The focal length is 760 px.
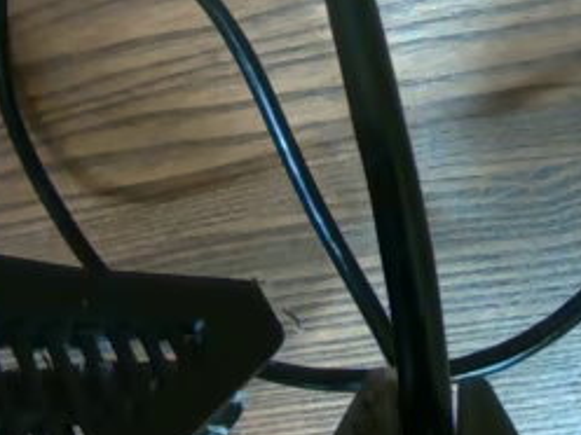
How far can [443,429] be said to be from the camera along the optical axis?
8.2 centimetres

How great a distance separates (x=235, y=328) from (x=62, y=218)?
112 mm

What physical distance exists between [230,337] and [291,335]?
0.294ft

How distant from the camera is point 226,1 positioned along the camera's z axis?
0.213m

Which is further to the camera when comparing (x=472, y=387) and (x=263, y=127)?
(x=263, y=127)

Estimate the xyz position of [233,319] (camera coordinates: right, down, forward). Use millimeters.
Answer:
(-10, 19, 154)

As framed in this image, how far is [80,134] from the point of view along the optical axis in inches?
9.50

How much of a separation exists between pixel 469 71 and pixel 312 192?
2.19 inches

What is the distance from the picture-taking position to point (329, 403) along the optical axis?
9.58 inches

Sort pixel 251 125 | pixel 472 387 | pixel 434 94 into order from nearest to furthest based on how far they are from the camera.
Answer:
pixel 472 387 < pixel 434 94 < pixel 251 125

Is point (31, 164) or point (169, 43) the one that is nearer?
point (169, 43)

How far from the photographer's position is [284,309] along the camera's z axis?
238 mm

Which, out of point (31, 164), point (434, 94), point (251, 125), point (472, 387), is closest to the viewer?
point (472, 387)

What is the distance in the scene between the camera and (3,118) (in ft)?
0.803

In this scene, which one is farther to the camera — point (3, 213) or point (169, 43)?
point (3, 213)

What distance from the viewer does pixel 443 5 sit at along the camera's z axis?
0.193 m

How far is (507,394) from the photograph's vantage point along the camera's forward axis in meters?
0.223

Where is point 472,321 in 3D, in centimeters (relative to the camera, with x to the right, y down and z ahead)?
(5.3, 3.0, 21.9)

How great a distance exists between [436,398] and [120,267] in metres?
0.182

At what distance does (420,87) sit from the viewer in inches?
7.97

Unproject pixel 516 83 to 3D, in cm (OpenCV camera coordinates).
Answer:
(6.0, -3.5, 19.3)

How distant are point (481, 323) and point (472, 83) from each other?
71 millimetres

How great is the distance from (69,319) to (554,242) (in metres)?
0.127
